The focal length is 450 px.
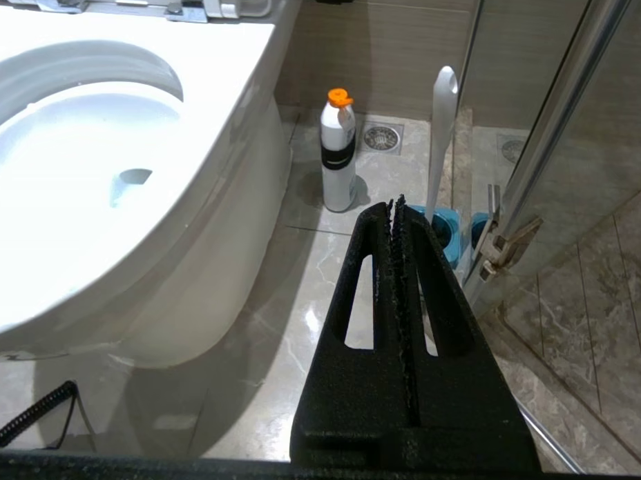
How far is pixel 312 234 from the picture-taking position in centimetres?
89.0

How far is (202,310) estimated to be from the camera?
0.70 meters

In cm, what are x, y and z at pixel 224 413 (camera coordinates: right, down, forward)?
(-15.4, 27.7, 71.5)

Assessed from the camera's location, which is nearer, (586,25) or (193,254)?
(586,25)

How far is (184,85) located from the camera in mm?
532

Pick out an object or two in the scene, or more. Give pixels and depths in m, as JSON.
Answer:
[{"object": "brush", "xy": [442, 129], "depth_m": 0.504}, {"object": "white bottle", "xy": [339, 153], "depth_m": 0.791}]

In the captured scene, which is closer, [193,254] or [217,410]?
[193,254]

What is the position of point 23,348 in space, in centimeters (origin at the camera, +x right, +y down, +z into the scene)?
(-25.8, 9.4, 39.6)

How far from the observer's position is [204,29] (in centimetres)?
58.6

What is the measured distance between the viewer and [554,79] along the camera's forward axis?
329mm

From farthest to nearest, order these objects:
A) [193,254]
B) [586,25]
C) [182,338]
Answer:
[182,338], [193,254], [586,25]

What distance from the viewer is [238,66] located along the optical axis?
0.55 metres

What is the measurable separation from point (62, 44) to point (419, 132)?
726mm

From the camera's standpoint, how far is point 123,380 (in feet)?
2.52

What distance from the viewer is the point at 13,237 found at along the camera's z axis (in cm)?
57.2

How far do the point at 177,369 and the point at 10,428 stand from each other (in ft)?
0.86

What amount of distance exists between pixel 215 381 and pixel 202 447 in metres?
0.10

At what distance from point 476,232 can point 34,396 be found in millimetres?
760
